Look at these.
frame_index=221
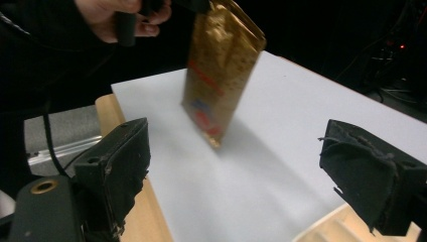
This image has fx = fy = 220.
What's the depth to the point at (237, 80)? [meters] About 0.23 m
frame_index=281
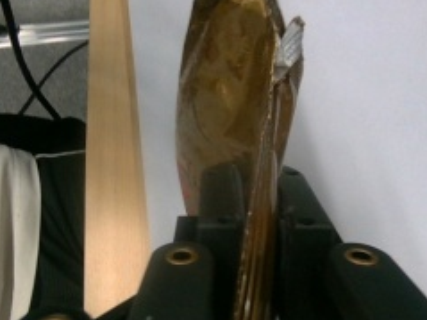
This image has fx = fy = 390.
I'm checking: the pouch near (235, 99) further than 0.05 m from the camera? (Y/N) Y
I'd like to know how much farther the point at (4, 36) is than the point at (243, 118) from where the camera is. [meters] About 1.21 m
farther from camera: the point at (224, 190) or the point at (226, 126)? The point at (226, 126)
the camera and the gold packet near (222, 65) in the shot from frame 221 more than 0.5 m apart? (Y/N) N
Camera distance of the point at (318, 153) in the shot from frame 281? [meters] About 0.33 m
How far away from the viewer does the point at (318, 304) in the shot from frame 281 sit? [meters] About 0.08 m
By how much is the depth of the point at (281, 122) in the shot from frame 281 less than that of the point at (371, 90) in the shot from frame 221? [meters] 1.53 m
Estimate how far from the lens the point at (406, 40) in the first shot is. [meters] About 1.54 m
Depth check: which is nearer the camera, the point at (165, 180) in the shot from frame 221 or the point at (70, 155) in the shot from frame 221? The point at (165, 180) in the shot from frame 221
